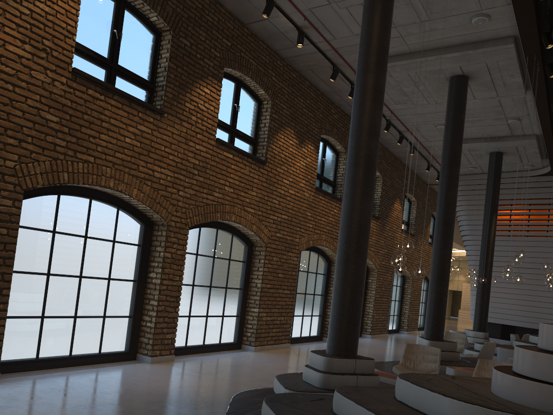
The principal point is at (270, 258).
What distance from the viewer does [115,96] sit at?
6544mm

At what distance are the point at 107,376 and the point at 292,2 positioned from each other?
656cm

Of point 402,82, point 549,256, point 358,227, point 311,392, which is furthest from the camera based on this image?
point 549,256

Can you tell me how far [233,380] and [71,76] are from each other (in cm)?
461

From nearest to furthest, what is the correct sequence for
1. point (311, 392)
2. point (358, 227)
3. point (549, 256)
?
point (311, 392) → point (358, 227) → point (549, 256)

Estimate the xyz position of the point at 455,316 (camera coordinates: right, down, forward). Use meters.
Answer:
(16.80, 5.27, 43.34)

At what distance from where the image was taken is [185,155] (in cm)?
776

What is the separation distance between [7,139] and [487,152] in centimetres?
1299

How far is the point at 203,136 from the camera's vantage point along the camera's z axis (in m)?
8.13

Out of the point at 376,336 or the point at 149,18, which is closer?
the point at 149,18

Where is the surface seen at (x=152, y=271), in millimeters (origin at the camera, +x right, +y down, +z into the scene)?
(-1896, 200, 7624)

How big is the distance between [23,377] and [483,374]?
6003 millimetres

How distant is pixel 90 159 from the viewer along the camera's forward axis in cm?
629

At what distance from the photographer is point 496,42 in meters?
8.32

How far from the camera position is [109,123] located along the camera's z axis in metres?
6.52

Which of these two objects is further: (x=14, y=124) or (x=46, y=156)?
(x=46, y=156)

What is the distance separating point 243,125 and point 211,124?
4.38 ft

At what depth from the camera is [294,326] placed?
11.9 m

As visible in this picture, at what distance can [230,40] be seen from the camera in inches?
334

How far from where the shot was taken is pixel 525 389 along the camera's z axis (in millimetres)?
3010

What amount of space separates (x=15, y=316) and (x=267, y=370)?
3871 millimetres

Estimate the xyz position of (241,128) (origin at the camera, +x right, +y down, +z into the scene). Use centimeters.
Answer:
(-59, -258, 940)

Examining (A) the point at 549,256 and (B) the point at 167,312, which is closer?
(B) the point at 167,312
